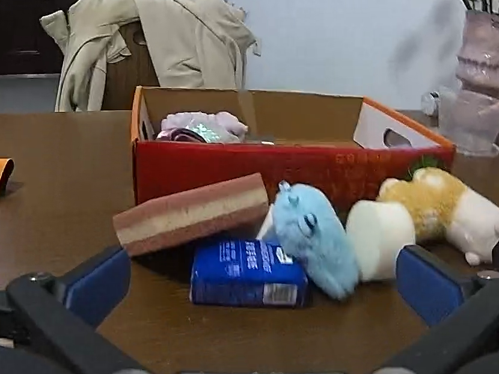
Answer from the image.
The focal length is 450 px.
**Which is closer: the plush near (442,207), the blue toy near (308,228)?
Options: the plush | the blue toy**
the blue toy

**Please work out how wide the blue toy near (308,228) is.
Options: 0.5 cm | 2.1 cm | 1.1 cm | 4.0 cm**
4.0 cm

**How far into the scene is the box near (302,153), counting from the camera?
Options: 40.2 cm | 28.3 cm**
40.2 cm

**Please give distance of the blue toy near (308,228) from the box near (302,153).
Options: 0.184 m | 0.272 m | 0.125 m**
0.125 m

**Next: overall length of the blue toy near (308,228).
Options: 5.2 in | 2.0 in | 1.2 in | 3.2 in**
3.2 in

